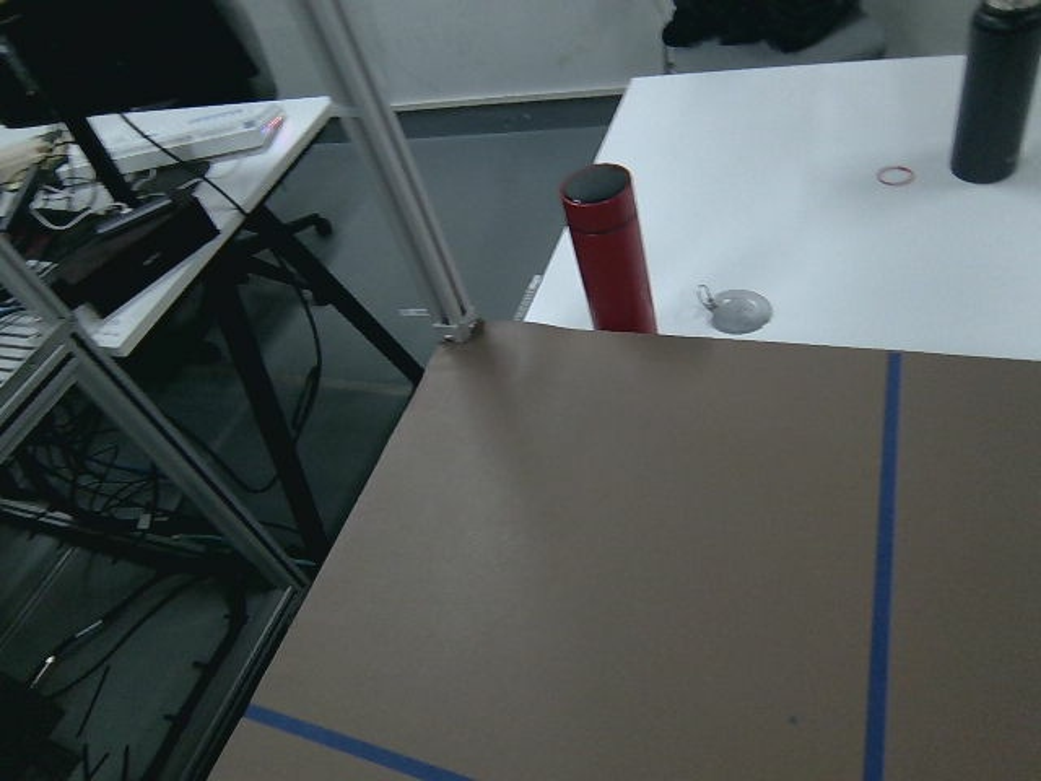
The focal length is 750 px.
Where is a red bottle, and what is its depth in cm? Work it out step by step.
Location: (609, 248)
Opposite edges: (592, 164), (621, 331)
Span in the image = sqrt((621 - 592)^2 + (331 - 164)^2) = 169 px
Physical span ≈ 15.7 cm
Depth = focal length * physical span / span in the image = 750 * 15.7 / 169 = 69.7 cm
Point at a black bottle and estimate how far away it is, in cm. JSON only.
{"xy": [996, 90], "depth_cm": 72.0}
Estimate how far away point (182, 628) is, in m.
1.504
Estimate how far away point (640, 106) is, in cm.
107.5
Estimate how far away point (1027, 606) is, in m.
0.456
